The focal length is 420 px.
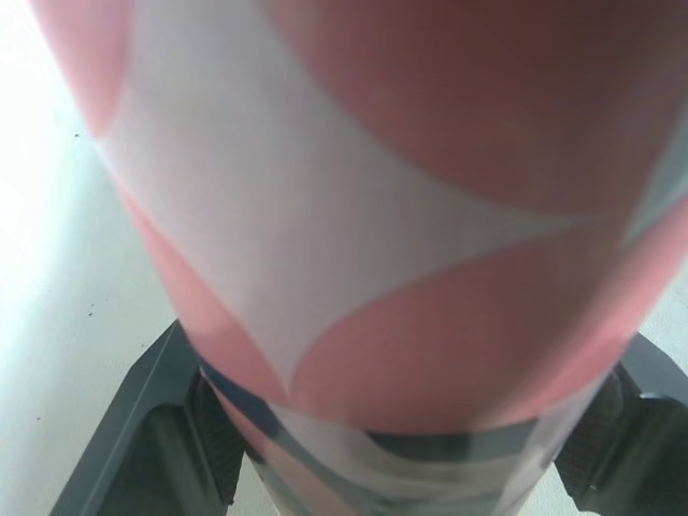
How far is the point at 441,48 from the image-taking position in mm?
38

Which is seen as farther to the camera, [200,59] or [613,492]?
[613,492]

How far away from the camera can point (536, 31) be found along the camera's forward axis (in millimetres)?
38

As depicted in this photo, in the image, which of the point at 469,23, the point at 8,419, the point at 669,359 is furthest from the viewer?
the point at 8,419

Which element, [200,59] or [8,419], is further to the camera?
[8,419]

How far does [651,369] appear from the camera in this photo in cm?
6.3

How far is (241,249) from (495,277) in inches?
1.20

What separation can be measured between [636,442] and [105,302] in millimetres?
133

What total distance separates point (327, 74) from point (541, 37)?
0.065 feet

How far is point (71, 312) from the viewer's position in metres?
0.125

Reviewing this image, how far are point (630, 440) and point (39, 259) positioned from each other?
162mm

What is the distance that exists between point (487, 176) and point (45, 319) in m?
0.135

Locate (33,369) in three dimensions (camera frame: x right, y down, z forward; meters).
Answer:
(-0.088, 0.031, 0.117)

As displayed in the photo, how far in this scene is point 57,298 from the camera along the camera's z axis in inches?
5.03

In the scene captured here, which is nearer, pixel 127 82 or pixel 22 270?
pixel 127 82

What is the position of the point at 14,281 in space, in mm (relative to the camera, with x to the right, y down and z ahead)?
(-105, 7, 132)

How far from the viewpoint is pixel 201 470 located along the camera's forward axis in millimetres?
65

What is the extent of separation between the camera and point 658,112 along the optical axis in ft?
0.137

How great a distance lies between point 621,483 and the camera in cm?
6.3

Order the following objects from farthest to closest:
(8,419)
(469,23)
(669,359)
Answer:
(8,419)
(669,359)
(469,23)

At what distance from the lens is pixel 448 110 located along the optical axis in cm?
4.1

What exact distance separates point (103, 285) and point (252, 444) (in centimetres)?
8.9

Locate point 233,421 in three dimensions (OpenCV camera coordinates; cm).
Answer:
(-1.8, 2.6, 6.7)
